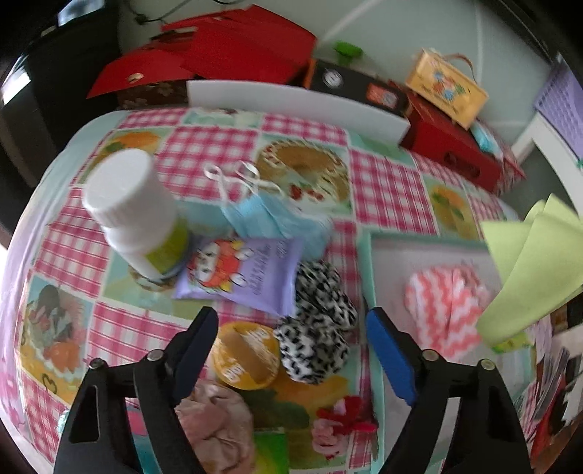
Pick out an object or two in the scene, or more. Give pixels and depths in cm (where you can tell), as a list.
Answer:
- round yellow tin [246,356]: 14.1 cm
- pale tray [400,248]: 21.6 cm
- pink zigzag sock [442,310]: 15.7 cm
- white bottle [127,204]: 9.2 cm
- purple packet [240,269]: 16.1 cm
- black-and-white spotted fuzzy sock [317,328]

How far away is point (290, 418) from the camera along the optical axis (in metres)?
0.139

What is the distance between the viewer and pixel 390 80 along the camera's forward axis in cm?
45.1

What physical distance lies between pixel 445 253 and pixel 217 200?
0.273 meters

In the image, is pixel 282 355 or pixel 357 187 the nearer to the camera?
pixel 282 355

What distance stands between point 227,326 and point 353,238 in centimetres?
14.6

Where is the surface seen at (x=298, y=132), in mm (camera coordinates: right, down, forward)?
(11, -163, 279)

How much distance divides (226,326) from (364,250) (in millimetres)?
130

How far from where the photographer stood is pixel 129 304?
155 mm

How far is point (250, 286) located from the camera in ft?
0.516

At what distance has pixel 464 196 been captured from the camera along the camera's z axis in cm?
30.2

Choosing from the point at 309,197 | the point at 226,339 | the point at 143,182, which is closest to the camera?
the point at 143,182

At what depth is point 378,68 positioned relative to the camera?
1.446 feet

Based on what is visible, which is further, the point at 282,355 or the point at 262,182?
the point at 262,182

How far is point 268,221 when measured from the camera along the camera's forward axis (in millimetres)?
189

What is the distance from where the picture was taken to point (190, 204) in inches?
8.18

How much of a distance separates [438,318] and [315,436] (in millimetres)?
138

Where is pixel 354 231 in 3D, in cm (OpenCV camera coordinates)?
(6.6, -2.0, 22.4)
